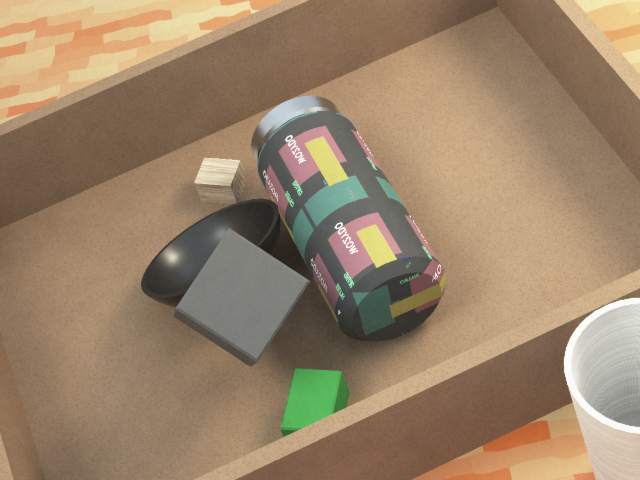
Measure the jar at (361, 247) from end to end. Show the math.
Real size ≈ 15.8 cm
Edges: (277, 107), (411, 330)
Apparent size = √((411 − 277)² + (330 − 107)²) = 260 px
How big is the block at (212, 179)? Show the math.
Real size ≈ 3.0 cm
Edges: (196, 178), (244, 182)
Apparent size = √((244 − 196)² + (182 − 178)²) = 48 px
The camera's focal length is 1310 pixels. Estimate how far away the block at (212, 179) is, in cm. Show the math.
Depth = focal length × real size ÷ apparent size = 1310 × 3.0 ÷ 48 = 81.9 cm
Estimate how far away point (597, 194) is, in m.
0.771
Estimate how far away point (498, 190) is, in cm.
78.8
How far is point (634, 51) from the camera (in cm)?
83.8
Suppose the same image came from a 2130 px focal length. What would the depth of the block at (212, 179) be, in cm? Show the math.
Depth = focal length × real size ÷ apparent size = 2130 × 3.0 ÷ 48 = 133.1 cm
